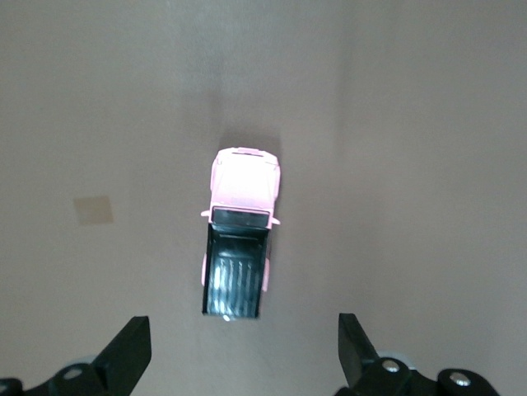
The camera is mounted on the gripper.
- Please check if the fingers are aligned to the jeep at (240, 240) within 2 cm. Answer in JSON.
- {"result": false}
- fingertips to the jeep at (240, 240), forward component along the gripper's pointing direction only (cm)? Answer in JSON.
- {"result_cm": 6.5}
